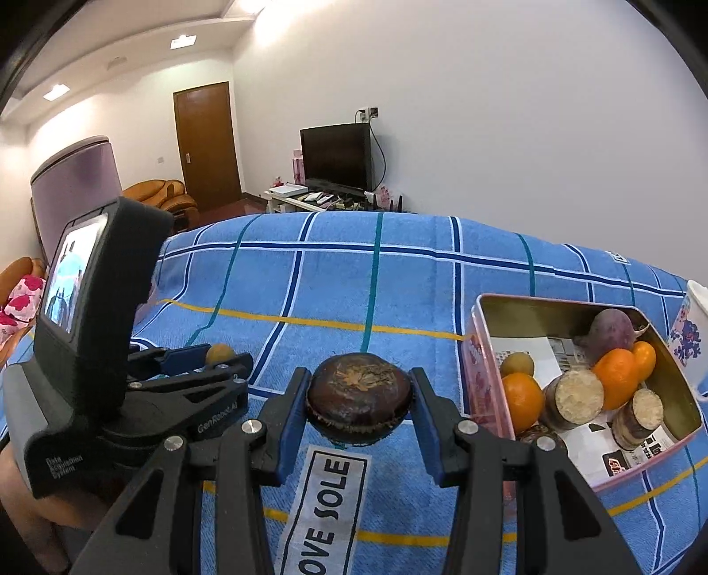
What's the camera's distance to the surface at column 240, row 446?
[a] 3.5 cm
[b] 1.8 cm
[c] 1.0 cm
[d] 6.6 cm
[d] 6.6 cm

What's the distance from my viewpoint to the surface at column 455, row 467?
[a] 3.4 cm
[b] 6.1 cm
[b] 6.1 cm

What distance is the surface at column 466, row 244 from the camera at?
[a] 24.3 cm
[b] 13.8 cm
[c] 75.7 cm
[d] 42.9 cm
[a] 24.3 cm

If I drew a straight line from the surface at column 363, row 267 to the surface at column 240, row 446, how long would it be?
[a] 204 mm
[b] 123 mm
[a] 204 mm

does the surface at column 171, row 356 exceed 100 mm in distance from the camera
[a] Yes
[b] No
[a] Yes

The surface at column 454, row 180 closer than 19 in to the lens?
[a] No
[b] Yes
[a] No

